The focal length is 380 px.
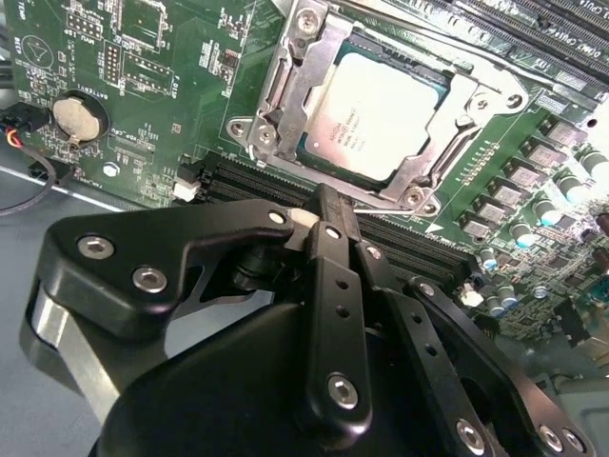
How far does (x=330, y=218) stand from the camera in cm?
13.0

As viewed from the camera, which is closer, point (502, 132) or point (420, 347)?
point (420, 347)

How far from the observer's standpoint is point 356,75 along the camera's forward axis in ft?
0.447

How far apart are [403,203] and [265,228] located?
0.090 metres

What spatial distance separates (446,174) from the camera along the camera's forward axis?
0.161 meters

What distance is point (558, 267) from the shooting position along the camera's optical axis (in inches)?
7.56

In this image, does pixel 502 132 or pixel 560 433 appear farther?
pixel 502 132

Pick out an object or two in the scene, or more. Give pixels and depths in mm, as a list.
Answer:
- motherboard [144,56]: 149 mm
- socket [275,105]: 148 mm
- cpu [375,114]: 145 mm

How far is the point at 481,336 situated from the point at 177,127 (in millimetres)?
143

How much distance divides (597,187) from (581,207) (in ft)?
0.036

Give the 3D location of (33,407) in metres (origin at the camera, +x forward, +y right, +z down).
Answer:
(0.122, -0.088, 0.059)

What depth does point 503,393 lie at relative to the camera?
90 mm

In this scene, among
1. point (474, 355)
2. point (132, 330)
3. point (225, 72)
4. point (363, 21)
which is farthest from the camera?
point (225, 72)

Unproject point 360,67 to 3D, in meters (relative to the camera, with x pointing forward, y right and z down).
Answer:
(0.134, 0.020, -0.057)

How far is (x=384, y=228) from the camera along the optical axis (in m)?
0.184

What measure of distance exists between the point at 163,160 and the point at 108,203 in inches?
1.65

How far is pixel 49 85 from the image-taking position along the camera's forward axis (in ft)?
0.528

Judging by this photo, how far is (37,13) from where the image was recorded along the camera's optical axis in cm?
14.3
